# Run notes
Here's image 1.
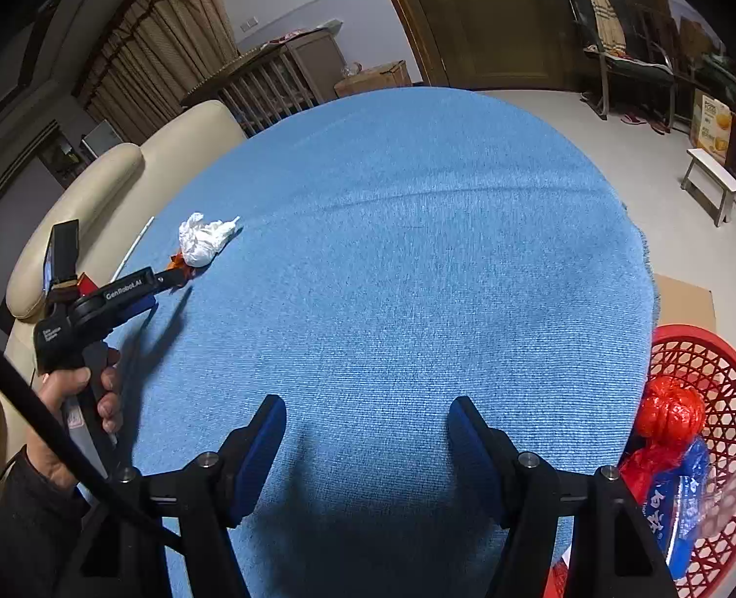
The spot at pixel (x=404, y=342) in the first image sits 6.6 inches from the camera.
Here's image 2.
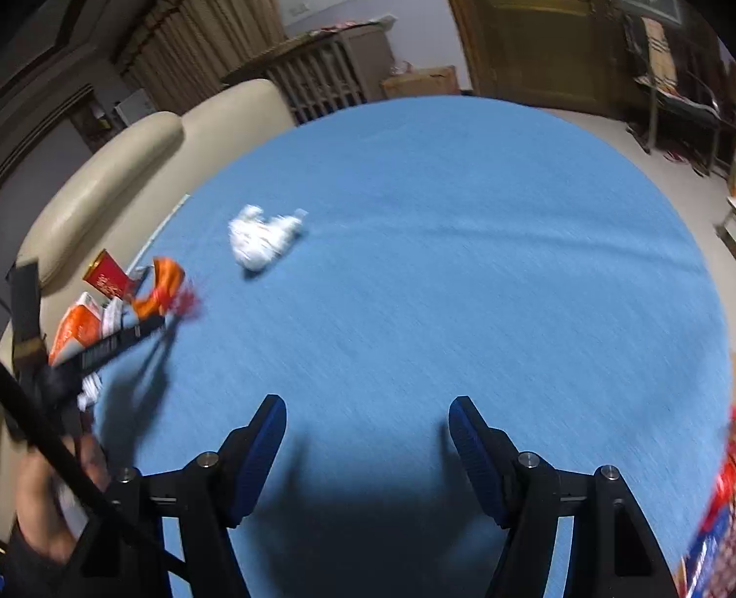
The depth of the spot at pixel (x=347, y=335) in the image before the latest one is 7.2 inches.
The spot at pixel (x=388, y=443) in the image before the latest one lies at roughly 5.4 inches from the camera.
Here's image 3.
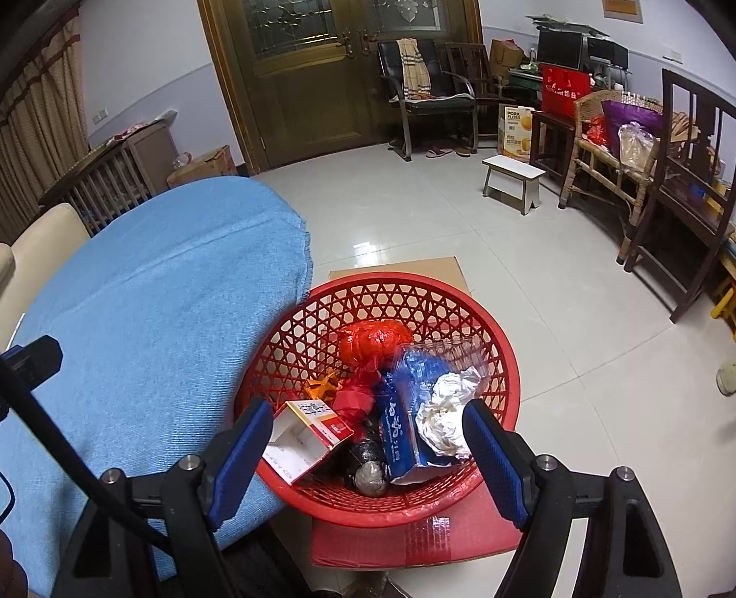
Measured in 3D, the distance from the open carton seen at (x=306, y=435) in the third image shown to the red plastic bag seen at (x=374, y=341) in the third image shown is 5.1 inches.
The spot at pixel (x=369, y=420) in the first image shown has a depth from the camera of 5.8 inches.
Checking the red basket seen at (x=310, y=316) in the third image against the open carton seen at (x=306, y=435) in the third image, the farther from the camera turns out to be the red basket.
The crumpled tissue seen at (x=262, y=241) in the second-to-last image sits 10.2 inches from the camera.
